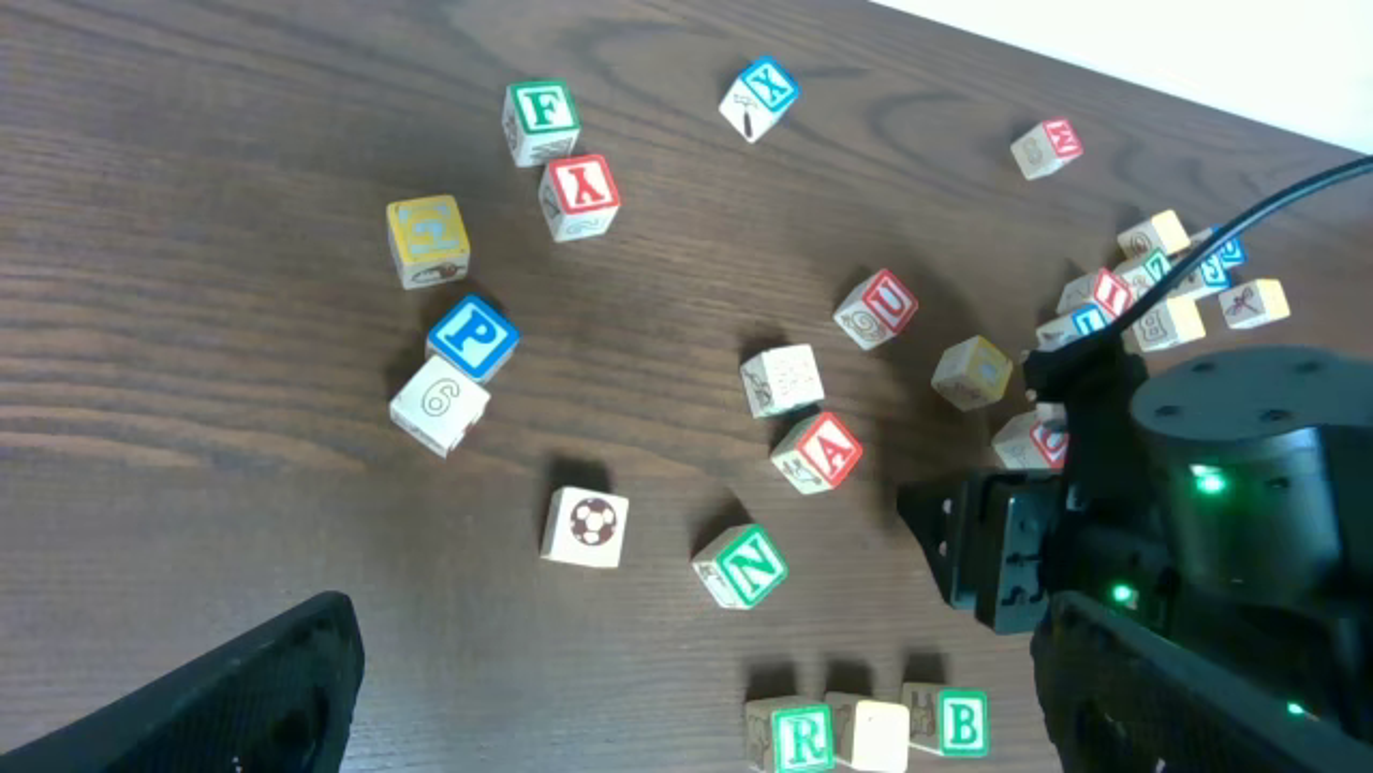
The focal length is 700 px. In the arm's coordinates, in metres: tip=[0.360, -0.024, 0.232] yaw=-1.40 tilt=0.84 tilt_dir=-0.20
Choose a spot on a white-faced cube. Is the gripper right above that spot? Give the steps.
White-faced cube: at (440, 400)
Going straight down, the gripper lands at: (487, 619)
Gap right in the image ~ -0.030 m
Gap up in the image ~ 0.088 m
Image right, in the arm's axes = (cos(yaw), sin(yaw)) = (cos(-1.40), sin(-1.40)) = (0.170, -0.985)
Image up, in the arm's axes = (-sin(yaw), cos(yaw)) = (0.985, 0.170)
Move = gap right * image right + gap up * image up = -0.030 * (0.170, -0.985) + 0.088 * (0.985, 0.170) = (0.082, 0.045) m
Goal = tip + move = (0.360, -0.024) + (0.082, 0.045) = (0.442, 0.021) m
Distance to move = sqrt(0.082**2 + 0.045**2) = 0.094 m
Lined up (within 0.02 m)? 0.094 >= 0.02, so no
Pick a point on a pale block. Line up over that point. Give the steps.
Pale block: at (588, 514)
Going straight down, the gripper lands at: (487, 619)
Gap right in the image ~ 0.035 m
Gap up in the image ~ 0.045 m
Image right, in the arm's axes = (cos(yaw), sin(yaw)) = (cos(-1.40), sin(-1.40)) = (0.170, -0.985)
Image up, in the arm's axes = (-sin(yaw), cos(yaw)) = (0.985, 0.170)
Move = gap right * image right + gap up * image up = 0.035 * (0.170, -0.985) + 0.045 * (0.985, 0.170) = (0.050, -0.027) m
Goal = tip + move = (0.360, -0.024) + (0.050, -0.027) = (0.410, -0.051) m
Distance to move = sqrt(0.050**2 + (-0.027)**2) = 0.057 m
Already lined up (within 0.02 m)? 0.057 >= 0.02, so no
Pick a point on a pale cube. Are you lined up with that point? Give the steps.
Pale cube: at (880, 308)
Going straight down, the gripper lands at: (487, 619)
Gap right in the image ~ 0.195 m
Gap up in the image ~ 0.168 m
Image right, in the arm's axes = (cos(yaw), sin(yaw)) = (cos(-1.40), sin(-1.40)) = (0.170, -0.985)
Image up, in the arm's axes = (-sin(yaw), cos(yaw)) = (0.985, 0.170)
Move = gap right * image right + gap up * image up = 0.195 * (0.170, -0.985) + 0.168 * (0.985, 0.170) = (0.199, -0.164) m
Goal = tip + move = (0.360, -0.024) + (0.199, -0.164) = (0.559, -0.188) m
Distance to move = sqrt(0.199**2 + (-0.164)**2) = 0.258 m
Lined up (within 0.02 m)? 0.258 >= 0.02, so no
